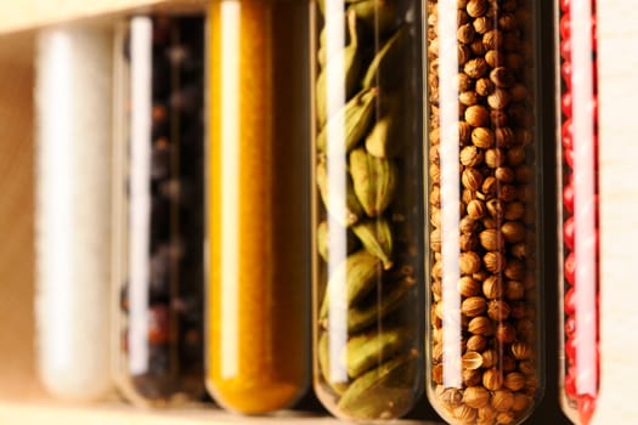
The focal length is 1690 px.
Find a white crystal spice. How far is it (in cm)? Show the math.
Position in the image: (72, 209)
Edge pixels: (72, 27), (75, 398)
Size in pixels = √((75 - 72)² + (398 - 27)²) = 371 px
Real size ≈ 8.3 cm
Depth = focal length × real size / size in pixels = 1690 × 8.3 / 371 = 37.8 cm
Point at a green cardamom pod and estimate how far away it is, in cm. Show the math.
Position in the image: (338, 73)
Edge pixels: (322, 125), (355, 13)
Size in pixels = √((355 - 322)² + (125 - 13)²) = 117 px
Real size ≈ 2.3 cm
Depth = focal length × real size / size in pixels = 1690 × 2.3 / 117 = 33.2 cm
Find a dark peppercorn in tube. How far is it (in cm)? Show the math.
Position in the image: (162, 210)
Edge pixels: (158, 403), (162, 17)
Size in pixels = √((162 - 158)² + (403 - 17)²) = 386 px
Real size ≈ 8.4 cm
Depth = focal length × real size / size in pixels = 1690 × 8.4 / 386 = 36.8 cm
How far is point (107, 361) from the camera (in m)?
0.375
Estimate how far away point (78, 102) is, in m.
0.378
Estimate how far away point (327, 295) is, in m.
0.328
